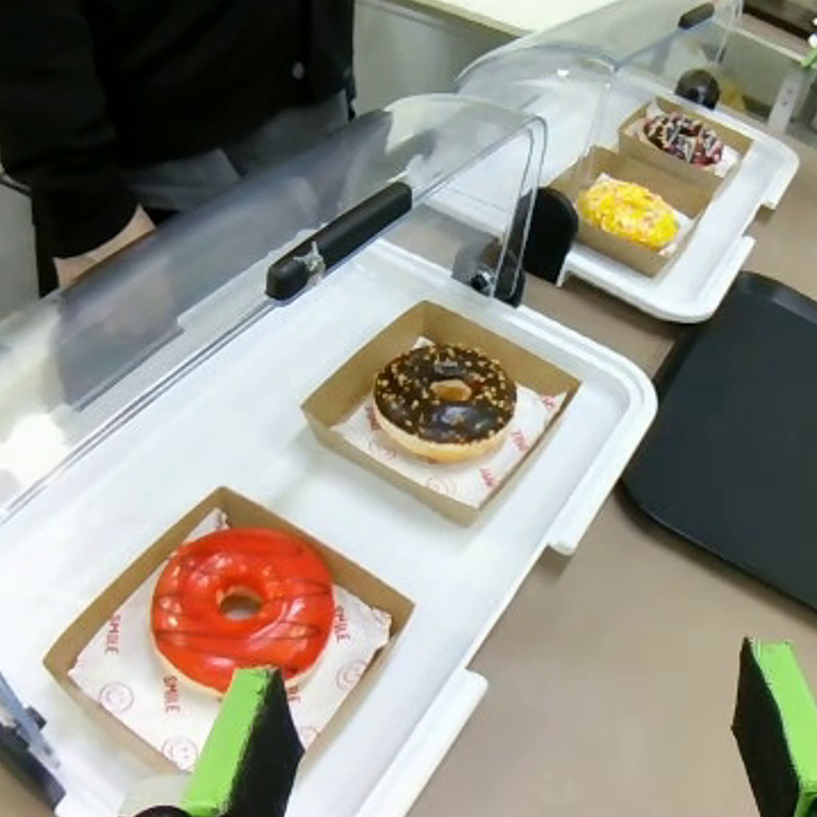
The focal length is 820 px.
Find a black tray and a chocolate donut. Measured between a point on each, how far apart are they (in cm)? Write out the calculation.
Black tray: at (799, 454), depth ~ 59.9 cm
Chocolate donut: at (447, 401), depth ~ 52.5 cm
Offset across the image ~ 26.8 cm
Depth offset = 59.9 - 52.5 = 7.4 cm
Total distance = sqrt(offset across the image**2 + depth offset**2) = sqrt(26.8**2 + 7.4**2) = 27.8 cm
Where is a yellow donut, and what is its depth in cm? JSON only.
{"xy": [629, 210], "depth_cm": 72.3}
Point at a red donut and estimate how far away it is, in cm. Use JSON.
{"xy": [278, 624], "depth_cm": 38.6}
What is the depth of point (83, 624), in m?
0.382
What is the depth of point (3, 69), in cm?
43.9
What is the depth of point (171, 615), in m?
0.378
